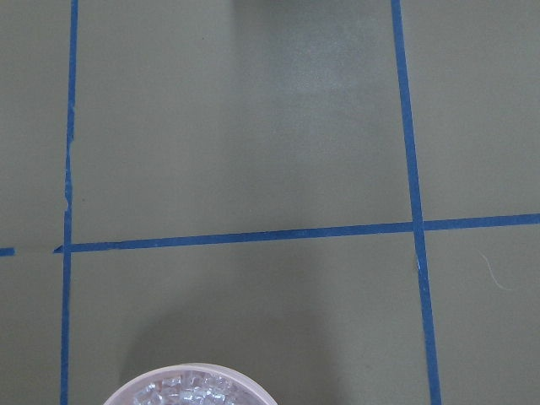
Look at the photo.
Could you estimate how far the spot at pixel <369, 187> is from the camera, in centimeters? 42.1 centimeters.
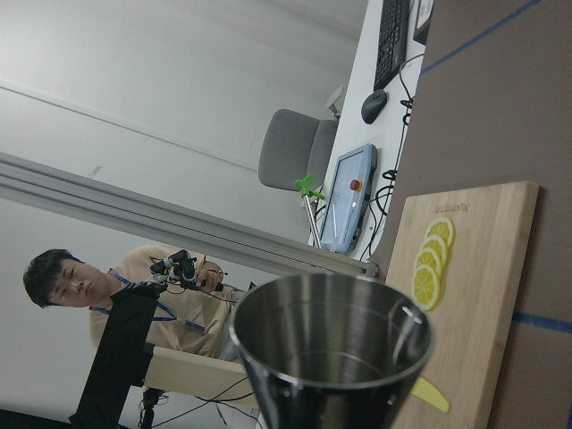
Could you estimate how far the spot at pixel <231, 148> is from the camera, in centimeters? 267.1 centimeters.
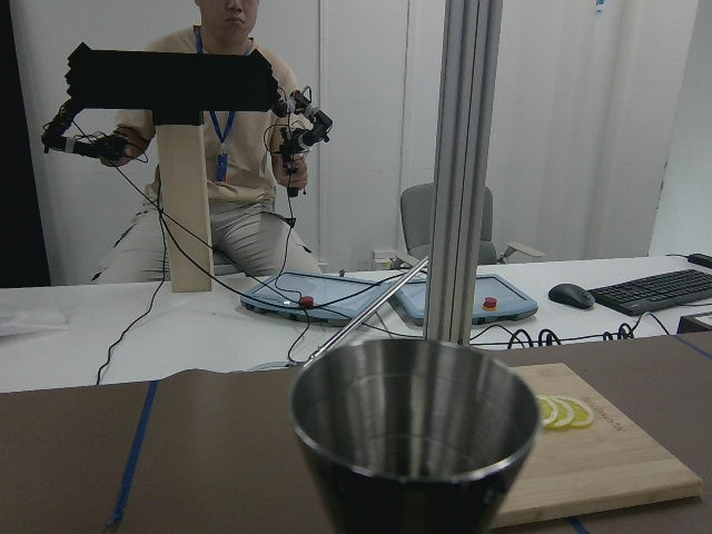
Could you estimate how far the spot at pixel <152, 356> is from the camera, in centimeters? 95.8 centimeters.
